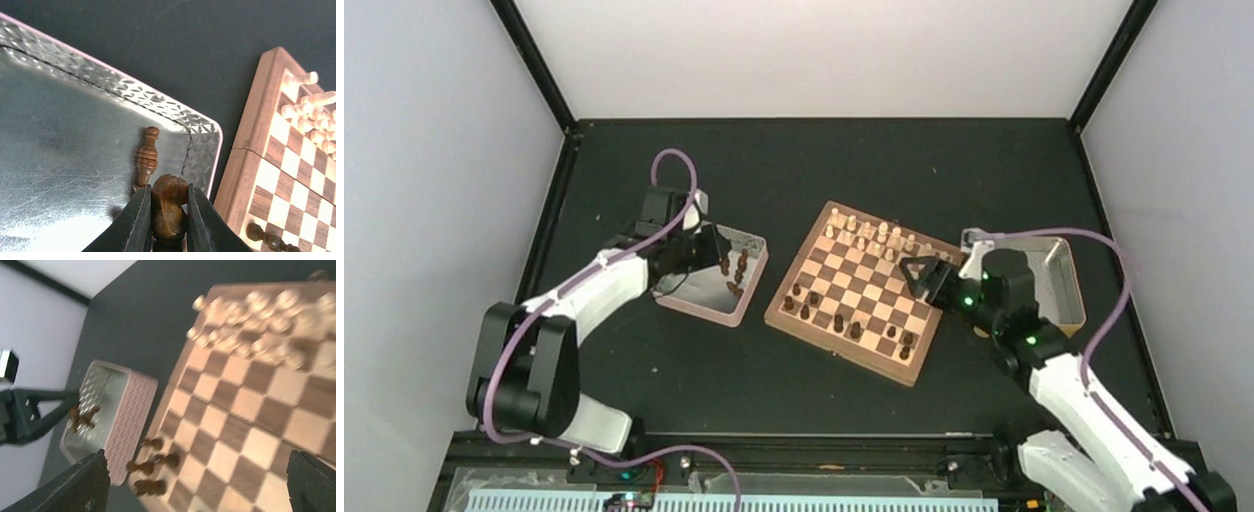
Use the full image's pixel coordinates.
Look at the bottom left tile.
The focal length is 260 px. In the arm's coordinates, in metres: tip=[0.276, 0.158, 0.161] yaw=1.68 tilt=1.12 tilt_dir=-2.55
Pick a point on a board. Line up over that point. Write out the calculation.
Board: at (280, 421)
Where the gripper would land: (326, 485)
Error right in the image ≈ -0.027 m
Error up in the image ≈ 0.051 m
Image right, in the arm's axes = (cos(yaw), sin(yaw)) = (cos(1.68), sin(1.68)) = (-0.109, 0.994)
Image up, in the arm's axes = (-sin(yaw), cos(yaw)) = (-0.994, -0.109)
Move = error right × image right + error up × image up = -0.027 × (-0.109, 0.994) + 0.051 × (-0.994, -0.109) = (-0.048, -0.032) m
Target = tip + move = (0.276, 0.158) + (-0.048, -0.032) = (0.228, 0.126) m
Distance to move = √((-0.048)² + (-0.032)²) = 0.058 m
Already lined up (within 0.02 m)? 0.058 ≥ 0.02, so no
